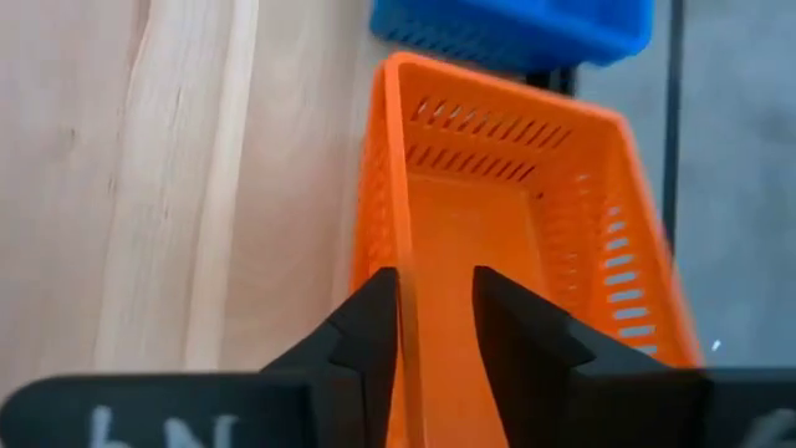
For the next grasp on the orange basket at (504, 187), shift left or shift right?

Right, no doubt.

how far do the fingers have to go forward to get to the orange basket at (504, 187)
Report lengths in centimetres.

Still 11.0 centimetres.

